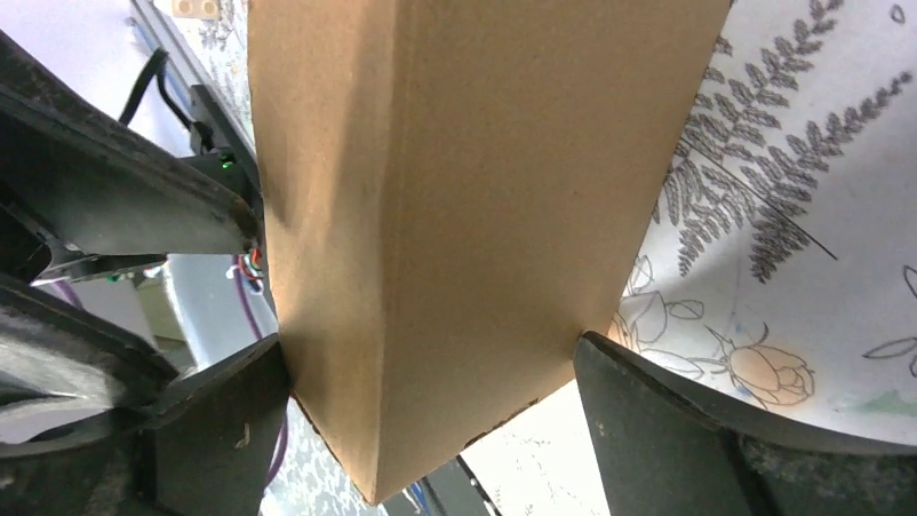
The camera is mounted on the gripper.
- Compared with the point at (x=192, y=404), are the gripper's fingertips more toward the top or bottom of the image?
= top
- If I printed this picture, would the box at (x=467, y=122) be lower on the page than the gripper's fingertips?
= no
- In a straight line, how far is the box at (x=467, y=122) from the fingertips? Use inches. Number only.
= 3
